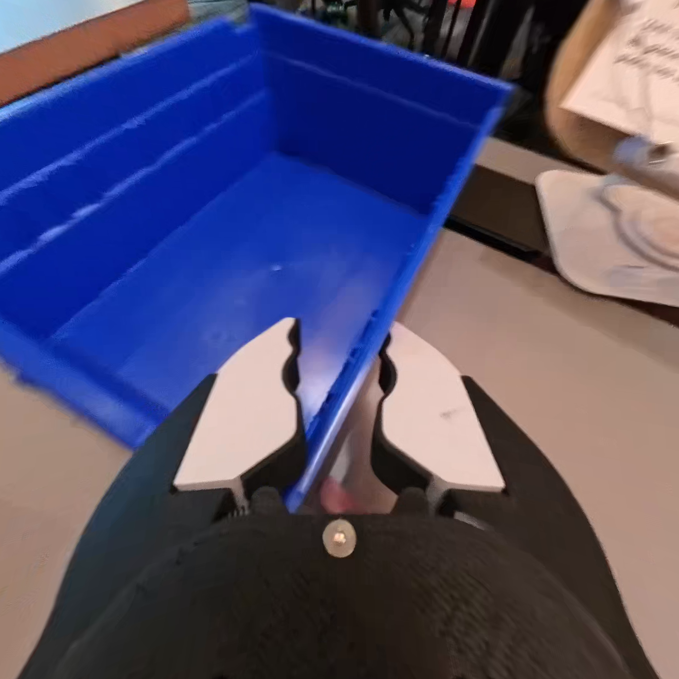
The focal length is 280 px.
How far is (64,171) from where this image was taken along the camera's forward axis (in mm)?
165

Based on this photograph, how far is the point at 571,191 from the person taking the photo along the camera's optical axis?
303mm

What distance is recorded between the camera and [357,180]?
0.923 feet

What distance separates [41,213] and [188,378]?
0.124 m

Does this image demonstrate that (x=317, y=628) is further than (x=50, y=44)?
No

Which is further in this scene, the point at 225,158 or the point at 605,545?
the point at 225,158

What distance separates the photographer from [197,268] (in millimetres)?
227

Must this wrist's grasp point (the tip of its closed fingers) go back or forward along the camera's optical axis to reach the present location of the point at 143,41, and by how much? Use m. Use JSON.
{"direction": "forward", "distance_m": 0.217}

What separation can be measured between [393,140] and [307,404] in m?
0.225

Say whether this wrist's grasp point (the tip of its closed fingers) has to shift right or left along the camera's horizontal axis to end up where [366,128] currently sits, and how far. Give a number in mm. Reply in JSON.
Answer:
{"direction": "right", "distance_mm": 23}

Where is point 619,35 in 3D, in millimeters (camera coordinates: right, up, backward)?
(149, 162, -152)

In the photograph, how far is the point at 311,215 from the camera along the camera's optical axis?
262mm

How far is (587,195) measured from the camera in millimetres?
302

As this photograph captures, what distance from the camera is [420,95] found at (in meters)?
0.206

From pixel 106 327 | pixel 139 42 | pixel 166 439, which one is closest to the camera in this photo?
pixel 166 439

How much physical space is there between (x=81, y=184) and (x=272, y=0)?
2.441 meters

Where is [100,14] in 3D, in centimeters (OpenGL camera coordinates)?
(-27.0, 36.7, -32.2)

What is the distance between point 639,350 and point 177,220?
39.0 centimetres

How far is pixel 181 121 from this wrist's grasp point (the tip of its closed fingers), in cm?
20.1

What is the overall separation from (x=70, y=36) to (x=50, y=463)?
44.3cm

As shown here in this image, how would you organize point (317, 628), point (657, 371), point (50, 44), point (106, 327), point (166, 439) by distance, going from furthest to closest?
point (50, 44) > point (657, 371) > point (106, 327) > point (166, 439) > point (317, 628)

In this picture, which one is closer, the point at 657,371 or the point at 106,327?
the point at 106,327

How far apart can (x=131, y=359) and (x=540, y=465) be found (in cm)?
22.5

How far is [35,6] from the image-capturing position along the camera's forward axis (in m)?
0.322

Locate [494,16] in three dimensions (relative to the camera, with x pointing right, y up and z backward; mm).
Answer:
(226, 470, -414)

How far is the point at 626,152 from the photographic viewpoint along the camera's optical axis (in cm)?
16.6

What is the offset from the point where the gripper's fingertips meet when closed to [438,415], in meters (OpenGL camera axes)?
(0.027, -0.029, 0.066)
